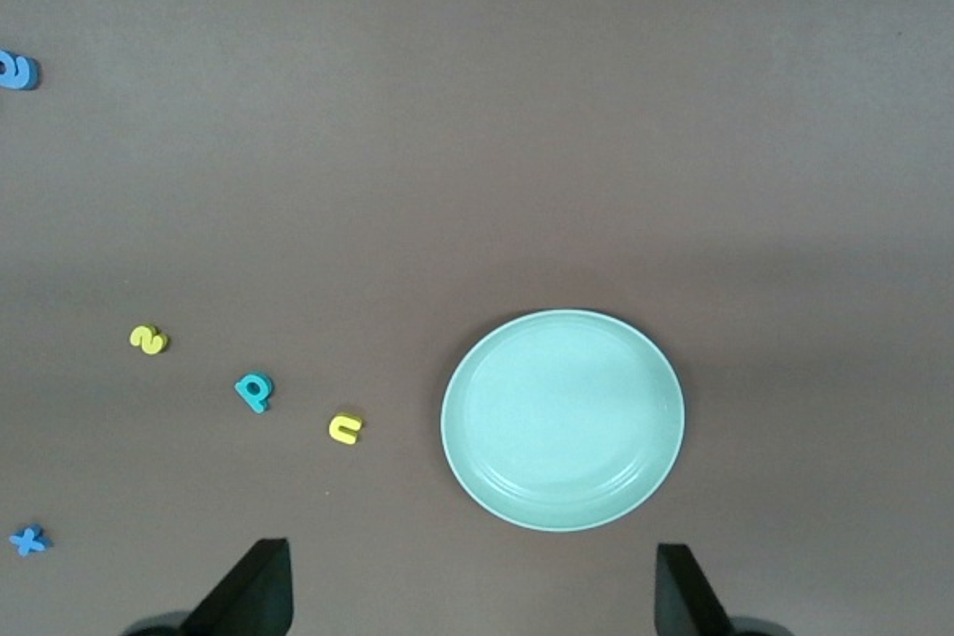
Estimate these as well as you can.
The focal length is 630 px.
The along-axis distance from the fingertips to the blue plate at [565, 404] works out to 359mm.
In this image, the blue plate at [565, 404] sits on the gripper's right.
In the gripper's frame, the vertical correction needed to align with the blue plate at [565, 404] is 44mm down.
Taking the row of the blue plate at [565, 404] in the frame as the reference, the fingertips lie below it.
